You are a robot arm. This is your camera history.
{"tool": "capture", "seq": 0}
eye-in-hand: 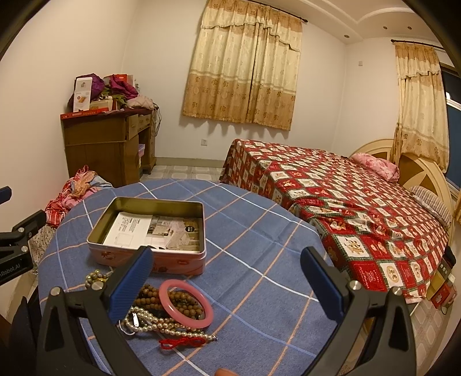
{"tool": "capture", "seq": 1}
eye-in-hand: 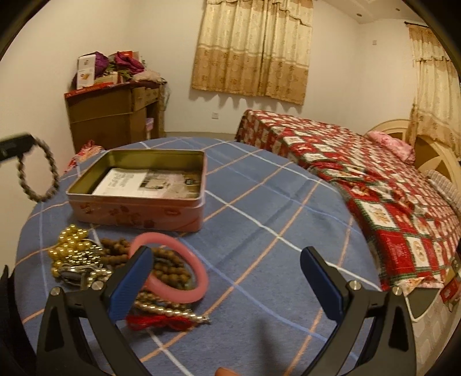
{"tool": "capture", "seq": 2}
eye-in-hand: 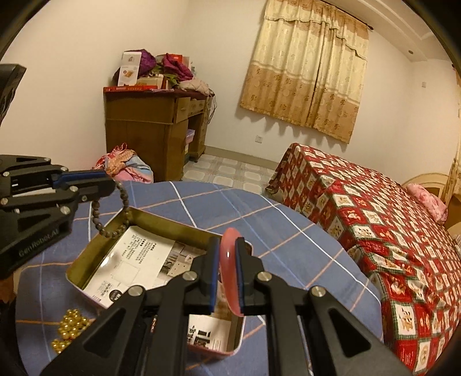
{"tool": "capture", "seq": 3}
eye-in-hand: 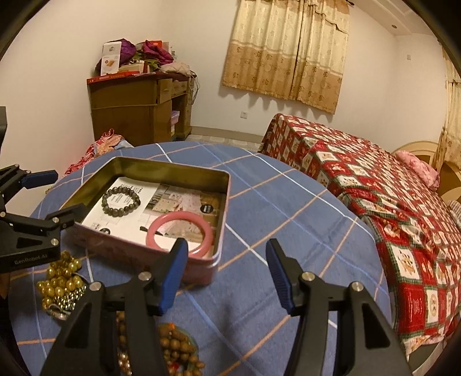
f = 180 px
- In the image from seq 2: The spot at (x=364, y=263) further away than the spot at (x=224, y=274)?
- yes
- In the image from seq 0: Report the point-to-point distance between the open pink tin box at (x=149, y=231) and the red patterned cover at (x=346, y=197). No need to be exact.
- 73 centimetres
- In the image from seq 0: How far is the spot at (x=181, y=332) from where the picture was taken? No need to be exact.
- 16 centimetres
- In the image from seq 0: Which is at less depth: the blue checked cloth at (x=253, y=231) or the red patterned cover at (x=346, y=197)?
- the blue checked cloth
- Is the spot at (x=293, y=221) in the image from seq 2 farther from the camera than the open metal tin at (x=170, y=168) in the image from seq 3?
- yes
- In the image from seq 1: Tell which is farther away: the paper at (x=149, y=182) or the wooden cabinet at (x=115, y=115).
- the wooden cabinet
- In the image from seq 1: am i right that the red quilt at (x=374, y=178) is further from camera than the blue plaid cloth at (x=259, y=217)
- yes
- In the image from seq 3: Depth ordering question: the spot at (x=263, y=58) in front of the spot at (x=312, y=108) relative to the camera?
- yes
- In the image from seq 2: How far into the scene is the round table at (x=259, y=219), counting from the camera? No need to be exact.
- 34 centimetres
